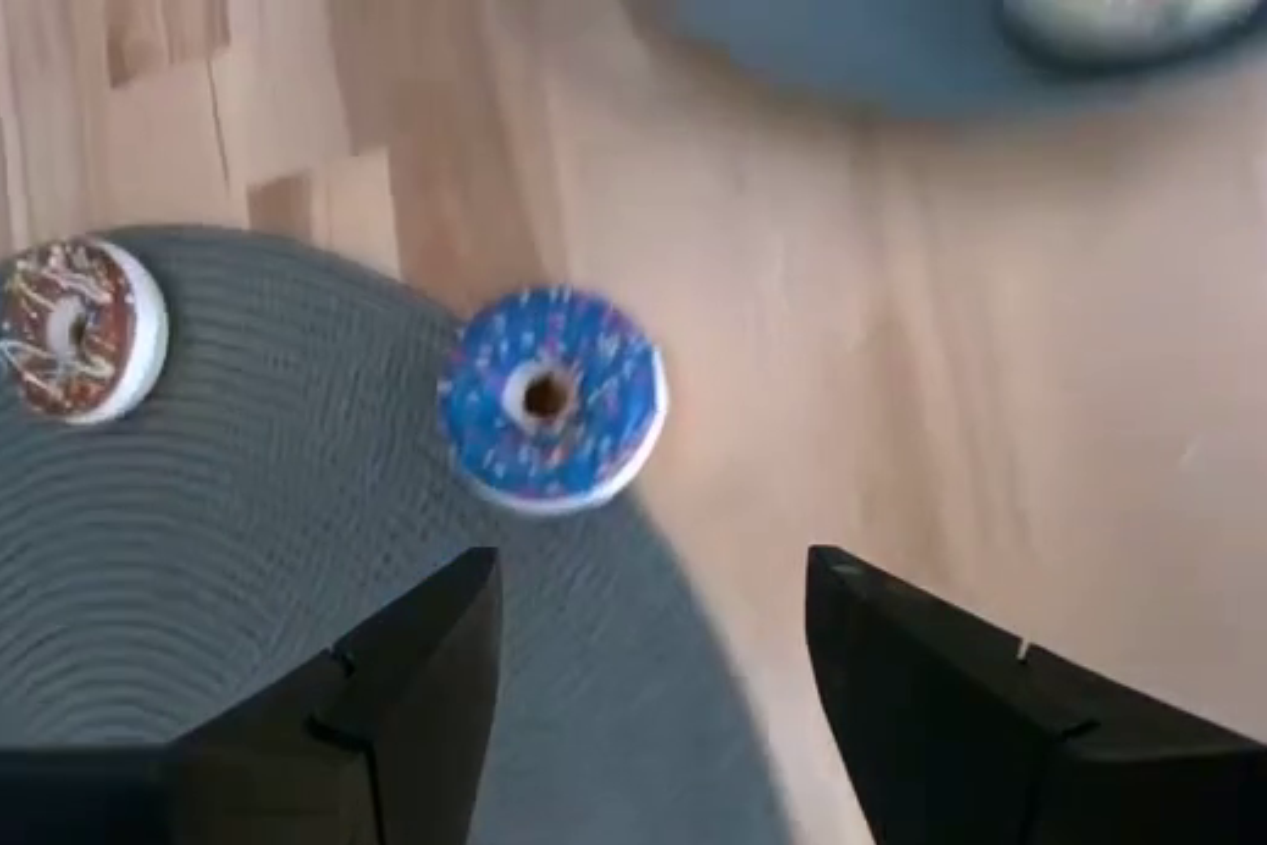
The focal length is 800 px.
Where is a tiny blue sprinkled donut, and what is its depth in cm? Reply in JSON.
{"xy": [555, 379], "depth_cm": 17.1}
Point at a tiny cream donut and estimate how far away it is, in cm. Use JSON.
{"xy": [81, 328], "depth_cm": 20.7}
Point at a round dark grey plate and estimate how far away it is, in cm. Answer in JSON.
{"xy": [67, 582], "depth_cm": 22.9}
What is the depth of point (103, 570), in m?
0.225
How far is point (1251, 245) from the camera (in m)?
0.147
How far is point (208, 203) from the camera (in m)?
0.219
